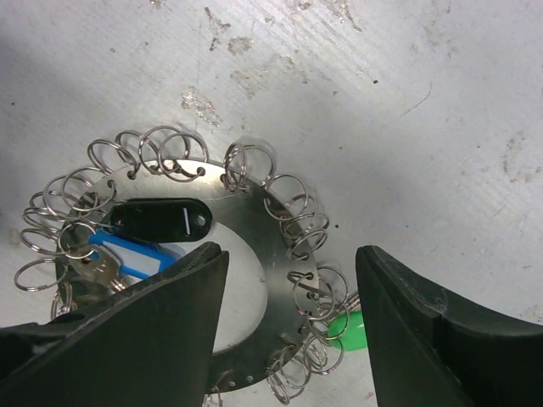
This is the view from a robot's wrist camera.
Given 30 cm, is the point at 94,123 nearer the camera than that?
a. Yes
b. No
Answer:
a. Yes
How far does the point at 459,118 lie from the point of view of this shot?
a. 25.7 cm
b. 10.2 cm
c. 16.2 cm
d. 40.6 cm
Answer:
c. 16.2 cm
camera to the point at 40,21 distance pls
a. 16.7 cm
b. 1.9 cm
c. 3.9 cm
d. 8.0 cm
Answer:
a. 16.7 cm
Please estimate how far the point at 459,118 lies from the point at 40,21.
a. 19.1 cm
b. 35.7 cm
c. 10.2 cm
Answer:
a. 19.1 cm
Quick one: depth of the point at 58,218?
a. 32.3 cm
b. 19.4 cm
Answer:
b. 19.4 cm
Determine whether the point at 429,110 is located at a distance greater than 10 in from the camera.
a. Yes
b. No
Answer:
b. No
